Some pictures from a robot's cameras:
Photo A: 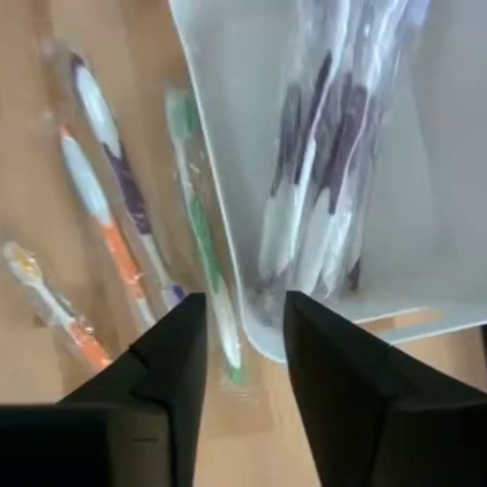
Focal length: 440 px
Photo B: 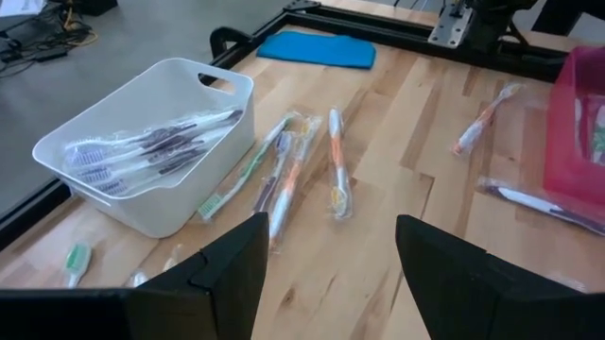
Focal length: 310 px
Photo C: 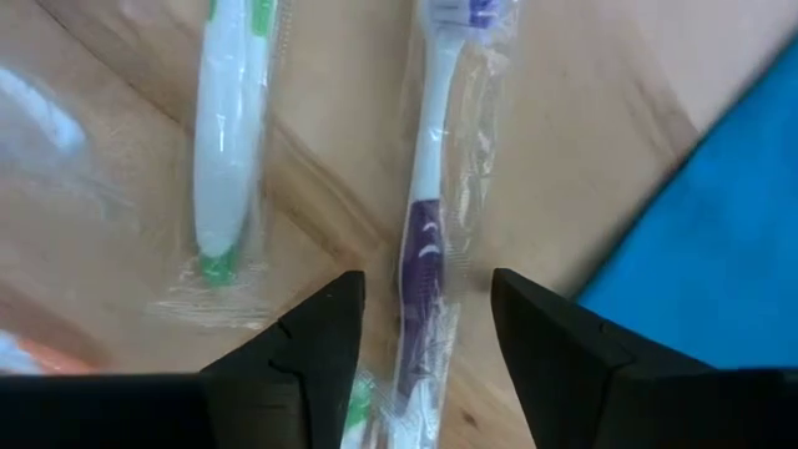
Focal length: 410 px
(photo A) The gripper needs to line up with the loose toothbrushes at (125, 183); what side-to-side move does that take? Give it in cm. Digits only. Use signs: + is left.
6.5
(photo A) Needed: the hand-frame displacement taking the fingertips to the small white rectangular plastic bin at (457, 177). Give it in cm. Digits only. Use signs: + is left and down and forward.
(-12.2, -0.4, 13.8)
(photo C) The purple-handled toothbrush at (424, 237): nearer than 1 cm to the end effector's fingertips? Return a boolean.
false
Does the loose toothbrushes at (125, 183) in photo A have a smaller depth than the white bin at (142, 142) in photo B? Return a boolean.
true
